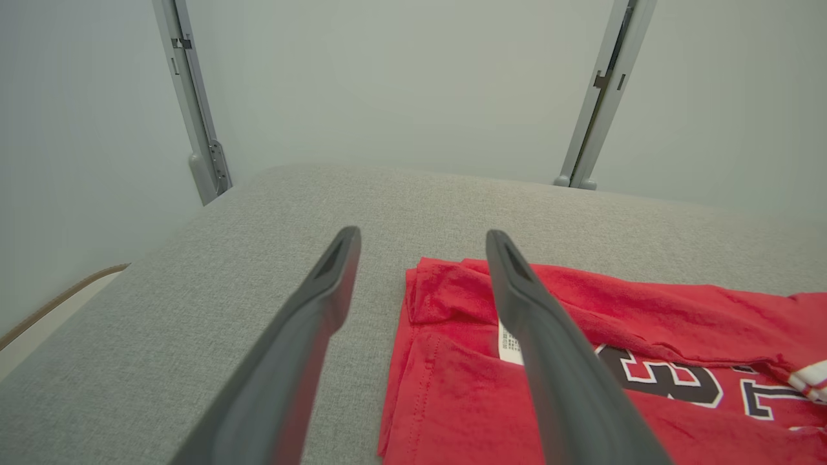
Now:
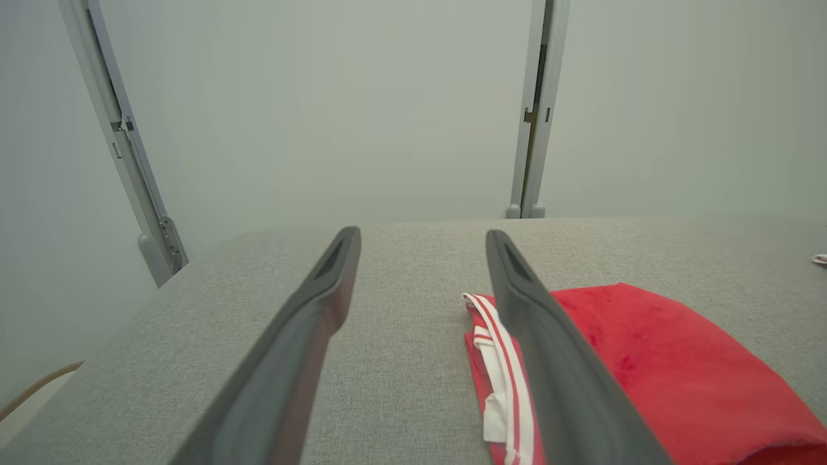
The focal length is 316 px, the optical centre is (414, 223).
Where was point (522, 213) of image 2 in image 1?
[571, 184]
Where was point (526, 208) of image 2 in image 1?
[577, 180]
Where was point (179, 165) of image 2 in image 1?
[231, 90]
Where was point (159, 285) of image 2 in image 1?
[203, 204]
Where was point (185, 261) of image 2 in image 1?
[229, 184]
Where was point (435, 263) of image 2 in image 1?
[485, 217]
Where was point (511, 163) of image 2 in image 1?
[571, 131]
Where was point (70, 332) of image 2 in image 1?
[122, 235]
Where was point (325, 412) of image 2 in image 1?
[367, 337]
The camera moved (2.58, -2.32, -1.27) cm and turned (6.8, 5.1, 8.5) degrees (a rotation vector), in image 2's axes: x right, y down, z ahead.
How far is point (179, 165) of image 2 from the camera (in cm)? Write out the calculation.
Same point in image 1: (231, 90)
Lens distortion: small
Without the rotation = (231, 90) rotated by (-6.8, -5.1, -8.5) degrees = (184, 156)
Disparity in y = 156 - 165 = -9 px, too small to triangulate
Estimated depth ≈ 82.3 cm
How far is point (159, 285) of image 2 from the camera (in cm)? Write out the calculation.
Same point in image 1: (203, 204)
Lens distortion: small
Without the rotation = (203, 204) rotated by (-6.8, -5.1, -8.5) degrees = (161, 277)
Disparity in y = 277 - 285 = -8 px, too small to triangulate
Estimated depth ≈ 80.6 cm
